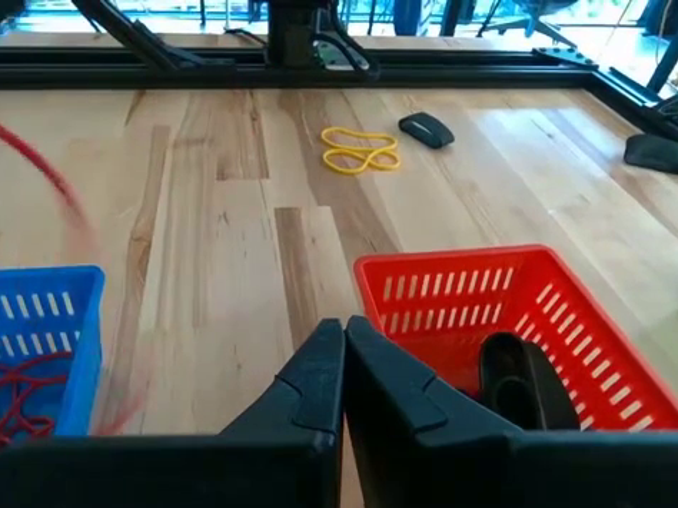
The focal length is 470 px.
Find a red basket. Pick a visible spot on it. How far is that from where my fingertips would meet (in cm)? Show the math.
Where the fingertips would meet: at (348, 336), depth ~ 10.9 cm
Red basket: at (445, 298), depth ~ 25.7 cm
Ahead = object depth - fingertip depth = 25.7 - 10.9 = 14.8 cm
Right of the fingertips ~ 6.8 cm
Down from the fingertips ~ 0.4 cm
Total distance = sqrt(ahead**2 + right**2 + down**2) = sqrt(14.8**2 + 6.8**2 + 0.4**2) = 16.3 cm
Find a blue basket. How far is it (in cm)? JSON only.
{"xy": [3, 316], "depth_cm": 22.6}
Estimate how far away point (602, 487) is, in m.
0.035
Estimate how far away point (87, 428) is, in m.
0.218
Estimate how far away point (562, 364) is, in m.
0.236
